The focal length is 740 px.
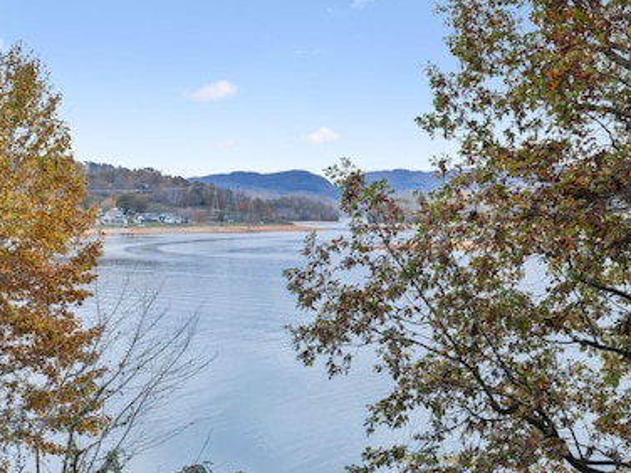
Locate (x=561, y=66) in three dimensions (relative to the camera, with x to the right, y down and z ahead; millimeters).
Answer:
(1921, -1330, 5681)

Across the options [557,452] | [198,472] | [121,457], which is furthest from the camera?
[121,457]

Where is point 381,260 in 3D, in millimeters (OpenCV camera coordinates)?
(739, 265, 8241)

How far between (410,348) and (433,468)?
4.79 ft

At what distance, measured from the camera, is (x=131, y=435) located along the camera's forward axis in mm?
23732

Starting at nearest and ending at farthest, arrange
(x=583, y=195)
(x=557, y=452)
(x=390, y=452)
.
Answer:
(x=583, y=195) → (x=557, y=452) → (x=390, y=452)

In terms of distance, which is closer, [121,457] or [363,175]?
[363,175]

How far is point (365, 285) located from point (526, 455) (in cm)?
302

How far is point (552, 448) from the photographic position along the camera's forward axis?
6251 millimetres

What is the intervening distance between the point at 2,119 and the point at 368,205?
11.7 meters

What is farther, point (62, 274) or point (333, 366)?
point (62, 274)

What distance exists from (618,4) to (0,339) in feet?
46.6

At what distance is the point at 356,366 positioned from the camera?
98.3ft

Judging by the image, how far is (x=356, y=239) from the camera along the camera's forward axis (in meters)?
8.42

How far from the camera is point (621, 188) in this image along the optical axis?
4.62 m

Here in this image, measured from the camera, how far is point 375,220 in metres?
8.50

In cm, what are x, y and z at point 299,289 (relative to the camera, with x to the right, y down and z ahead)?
(-18, 60, 858)

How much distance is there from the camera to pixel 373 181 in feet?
27.1

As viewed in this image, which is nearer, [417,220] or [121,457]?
[417,220]

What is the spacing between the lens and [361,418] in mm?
24044

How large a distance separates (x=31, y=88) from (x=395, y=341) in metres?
12.4

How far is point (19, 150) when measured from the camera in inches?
673

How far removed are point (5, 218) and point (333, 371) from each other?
9.70m
